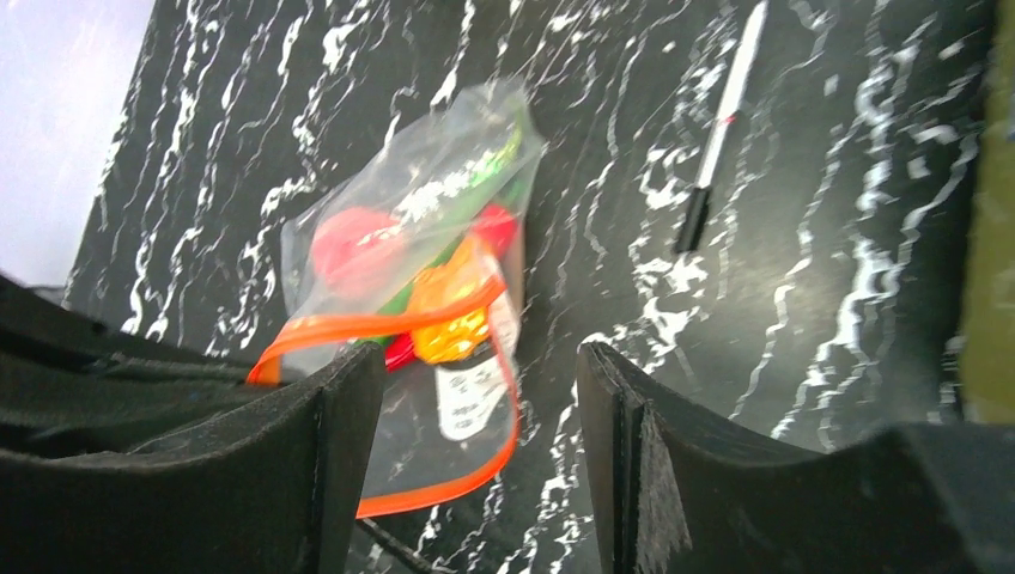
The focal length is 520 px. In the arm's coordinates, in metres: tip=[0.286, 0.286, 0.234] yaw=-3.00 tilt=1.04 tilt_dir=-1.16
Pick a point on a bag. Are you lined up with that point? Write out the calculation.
Bag: pixel (403, 256)
Where the gripper would land if it went straight down: (619, 347)
Offset right in the image ≈ -0.145 m
Offset up in the image ≈ 0.065 m
Image right, in the arm's axes = (cos(yaw), sin(yaw)) = (cos(-3.00), sin(-3.00)) = (-0.990, -0.141)
Image up, in the arm's axes = (-sin(yaw), cos(yaw)) = (0.141, -0.990)
Move = offset right · image right + offset up · image up = -0.145 · (-0.990, -0.141) + 0.065 · (0.141, -0.990) = (0.153, -0.044) m
Target = tip + move = (0.286, 0.286) + (0.153, -0.044) = (0.439, 0.242) m
Length of the move = √(0.153² + (-0.044)²) = 0.159 m
Lined up (within 0.02 m)? 0.159 ≥ 0.02, so no
